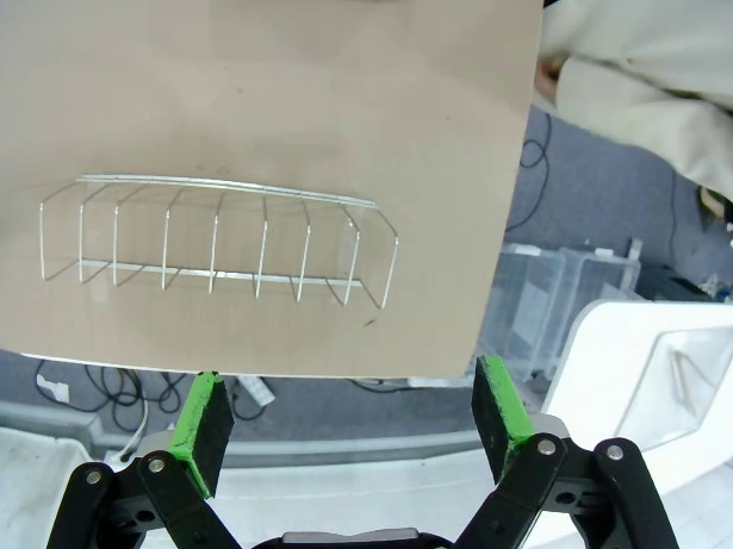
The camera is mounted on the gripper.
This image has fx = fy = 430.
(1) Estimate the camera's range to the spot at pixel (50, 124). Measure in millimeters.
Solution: 324 millimeters
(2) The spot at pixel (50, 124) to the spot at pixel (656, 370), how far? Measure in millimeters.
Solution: 965 millimeters
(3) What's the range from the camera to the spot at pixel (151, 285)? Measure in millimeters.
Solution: 405 millimeters
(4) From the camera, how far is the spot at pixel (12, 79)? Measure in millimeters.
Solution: 293 millimeters
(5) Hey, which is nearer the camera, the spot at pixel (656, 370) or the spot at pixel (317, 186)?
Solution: The spot at pixel (317, 186)
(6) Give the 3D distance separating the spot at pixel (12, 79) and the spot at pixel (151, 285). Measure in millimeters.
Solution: 272 millimeters
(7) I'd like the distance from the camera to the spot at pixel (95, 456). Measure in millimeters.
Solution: 1326 millimeters
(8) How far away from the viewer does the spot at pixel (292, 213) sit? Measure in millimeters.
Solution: 418 millimeters
